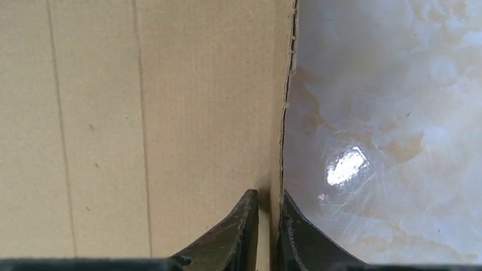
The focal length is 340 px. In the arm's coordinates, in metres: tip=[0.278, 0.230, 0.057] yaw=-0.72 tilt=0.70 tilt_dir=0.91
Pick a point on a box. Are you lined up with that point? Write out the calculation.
Box: at (129, 96)
Where the gripper would land if lowered vertically: (271, 175)
Error right in the image ≈ -0.079 m
Error up in the image ≈ 0.043 m
Image right, in the arm's axes = (cos(yaw), sin(yaw)) = (cos(-0.72), sin(-0.72)) = (0.752, -0.659)
Image up, in the arm's axes = (-sin(yaw), cos(yaw)) = (0.659, 0.752)
Move = error right × image right + error up × image up = -0.079 × (0.752, -0.659) + 0.043 × (0.659, 0.752) = (-0.031, 0.084) m
New position = tip + move = (0.278, 0.230) + (-0.031, 0.084) = (0.247, 0.314) m
Distance to move = √((-0.031)² + 0.084²) = 0.090 m
Lined up (within 0.02 m)? 0.090 ≥ 0.02, so no
